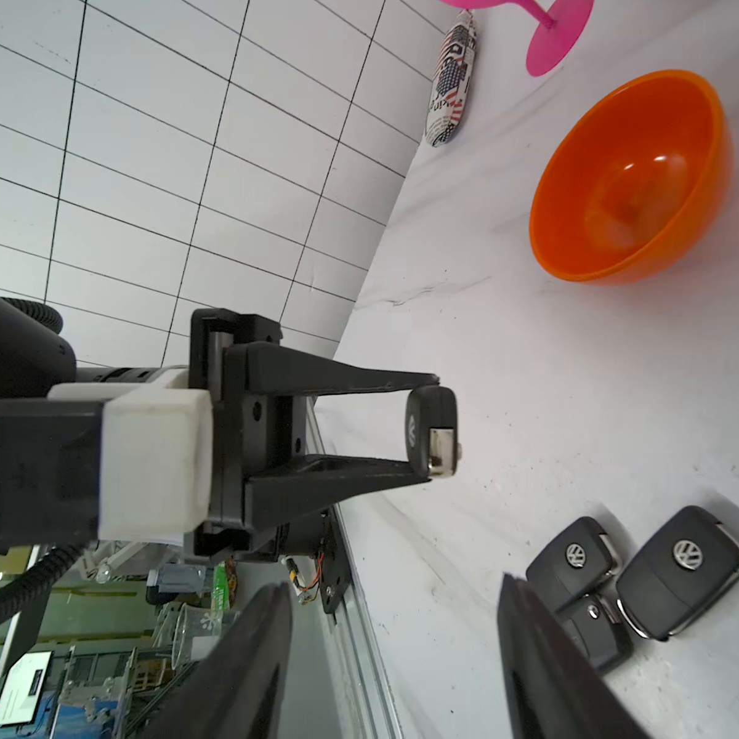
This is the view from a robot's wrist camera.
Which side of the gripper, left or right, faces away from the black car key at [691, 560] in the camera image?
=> Left
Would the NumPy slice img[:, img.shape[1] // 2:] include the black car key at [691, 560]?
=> Yes
